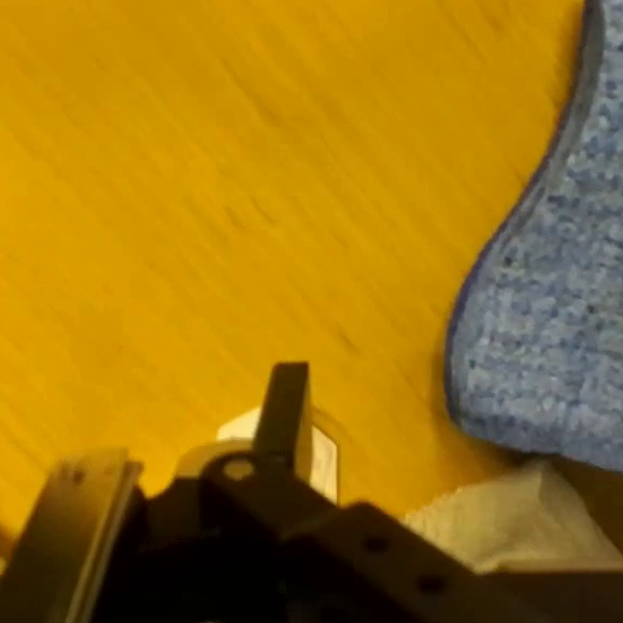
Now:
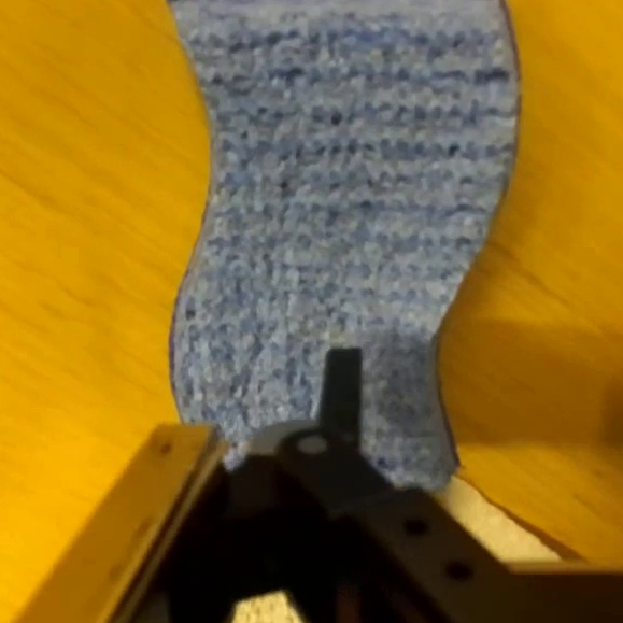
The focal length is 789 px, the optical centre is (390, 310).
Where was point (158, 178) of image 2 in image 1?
[377, 121]
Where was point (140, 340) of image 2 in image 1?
[307, 273]
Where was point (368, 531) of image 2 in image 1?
on the gripper
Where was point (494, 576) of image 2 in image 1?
on the gripper
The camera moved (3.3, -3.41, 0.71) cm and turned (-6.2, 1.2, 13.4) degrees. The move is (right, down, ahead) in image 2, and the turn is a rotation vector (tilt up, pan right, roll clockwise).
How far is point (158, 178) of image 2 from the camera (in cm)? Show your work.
In image 1: (377, 121)
Lens distortion: small
With the camera's turn undone = (377, 121) rotated by (6.2, -1.2, -13.4) degrees = (305, 39)
Disparity in x = 305 - 158 = 147 px
Pixels from centre = 305 - 390 = -85 px
Depth = (focal length * move right - pixels from centre * move ahead) / disparity = (789 * 3.3 - (-85) * 0.71) / 147 = (2603.7 - (-60.35)) / 147 = 2664.05 / 147 = 18.1 cm
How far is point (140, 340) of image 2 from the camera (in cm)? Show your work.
In image 1: (307, 273)
Lens distortion: small
With the camera's turn undone = (307, 273) rotated by (6.2, -1.2, -13.4) degrees = (273, 210)
Disparity in x = 273 - 140 = 133 px
Pixels from centre = 273 - 390 = -117 px
Depth = (focal length * move right - pixels from centre * move ahead) / disparity = (789 * 3.3 - (-117) * 0.71) / 133 = (2603.7 - (-83.07)) / 133 = 2686.77 / 133 = 20.2 cm
